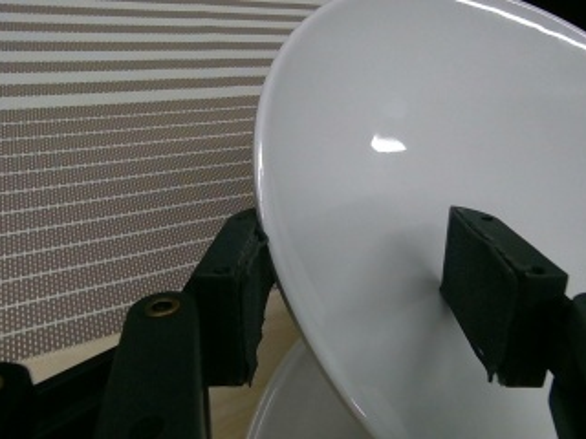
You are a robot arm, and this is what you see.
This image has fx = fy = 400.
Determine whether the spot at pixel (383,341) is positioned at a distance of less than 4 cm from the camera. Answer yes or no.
no
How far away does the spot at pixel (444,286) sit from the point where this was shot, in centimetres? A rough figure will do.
Depth: 10 cm.
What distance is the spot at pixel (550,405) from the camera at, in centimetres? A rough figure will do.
7 cm from the camera.
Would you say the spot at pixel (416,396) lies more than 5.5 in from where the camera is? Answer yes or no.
no
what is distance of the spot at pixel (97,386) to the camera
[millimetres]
About 68 mm from the camera.
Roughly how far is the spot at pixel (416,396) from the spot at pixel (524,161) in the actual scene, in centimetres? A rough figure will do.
11 cm or so.
